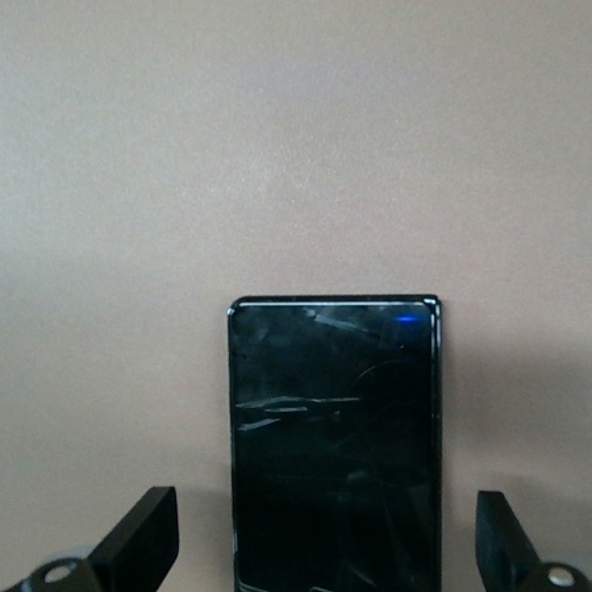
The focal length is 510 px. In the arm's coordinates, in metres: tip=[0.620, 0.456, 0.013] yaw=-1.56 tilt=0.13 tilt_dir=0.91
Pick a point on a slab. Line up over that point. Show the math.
Slab: pixel (336, 461)
Where the gripper would land: (335, 492)
Gap right in the picture ≈ 0.000 m
Gap up in the picture ≈ 0.011 m
Picture right, in the arm's axes = (cos(yaw), sin(yaw)) = (cos(-1.56), sin(-1.56)) = (0.011, -1.000)
Picture up, in the arm's axes = (-sin(yaw), cos(yaw)) = (1.000, 0.011)
Move = gap right × picture right + gap up × picture up = 0.000 × (0.011, -1.000) + 0.011 × (1.000, 0.011) = (0.011, 0.000) m
New position = tip + move = (0.620, 0.456) + (0.011, 0.000) = (0.631, 0.456) m
Length of the move = √(0.011² + 0.000²) = 0.011 m
Lined up before moving (within 0.02 m)? 0.011 < 0.02, so yes
